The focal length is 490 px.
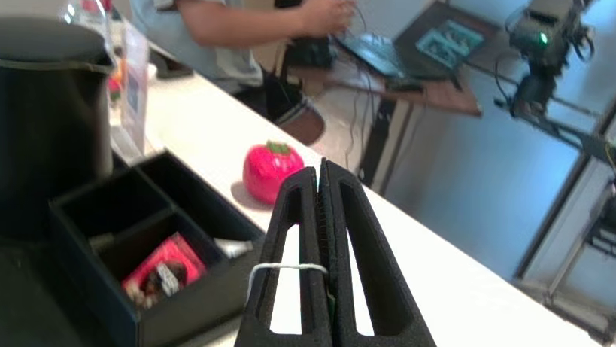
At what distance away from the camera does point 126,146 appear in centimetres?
63.3

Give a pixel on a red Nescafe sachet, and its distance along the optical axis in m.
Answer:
[165, 275], 0.386 m

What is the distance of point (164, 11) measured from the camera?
116.5 cm

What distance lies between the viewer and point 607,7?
1.327 meters

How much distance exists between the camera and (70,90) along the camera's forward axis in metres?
0.402

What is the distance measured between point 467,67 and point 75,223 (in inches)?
56.47

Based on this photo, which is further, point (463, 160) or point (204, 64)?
point (463, 160)

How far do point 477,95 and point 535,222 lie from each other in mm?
439

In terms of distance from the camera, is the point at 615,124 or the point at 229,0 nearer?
the point at 229,0

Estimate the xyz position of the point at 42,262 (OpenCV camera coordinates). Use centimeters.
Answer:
(-24.9, 8.3, 43.5)

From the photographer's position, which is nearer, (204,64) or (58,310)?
(58,310)

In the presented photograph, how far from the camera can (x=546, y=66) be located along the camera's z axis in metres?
1.043

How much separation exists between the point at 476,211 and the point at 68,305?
149.2cm

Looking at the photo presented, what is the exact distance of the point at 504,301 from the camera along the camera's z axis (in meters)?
0.518

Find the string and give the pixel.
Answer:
(289, 266)

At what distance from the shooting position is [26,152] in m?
0.407

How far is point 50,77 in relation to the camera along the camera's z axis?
1.272ft

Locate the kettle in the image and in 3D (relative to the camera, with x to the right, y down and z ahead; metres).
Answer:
[22, 115], at (-0.238, -0.049, 0.391)

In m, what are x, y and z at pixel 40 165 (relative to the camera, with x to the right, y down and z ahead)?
(-0.237, -0.008, 0.416)

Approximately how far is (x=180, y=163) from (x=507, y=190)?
53.44 inches
